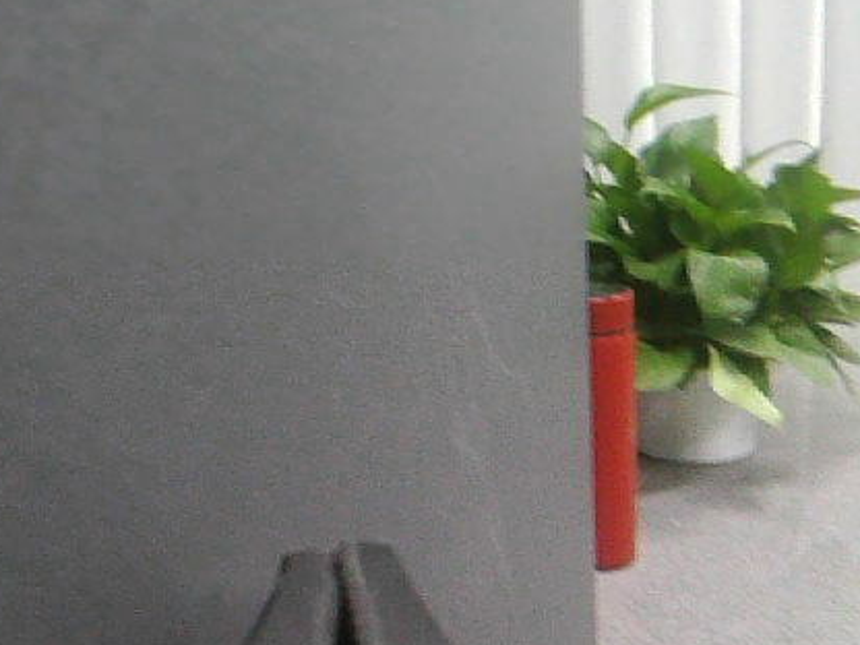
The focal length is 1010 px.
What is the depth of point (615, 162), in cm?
106.5
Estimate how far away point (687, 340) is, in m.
0.98
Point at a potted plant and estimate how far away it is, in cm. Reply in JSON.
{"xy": [726, 263], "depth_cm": 92.7}
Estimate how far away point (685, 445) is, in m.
1.06
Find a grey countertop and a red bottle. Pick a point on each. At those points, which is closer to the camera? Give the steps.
Grey countertop: pixel (830, 627), depth ~ 74.5 cm
Red bottle: pixel (612, 428), depth ~ 82.9 cm
Compare the depths: 74.5 < 82.9
Answer: grey countertop
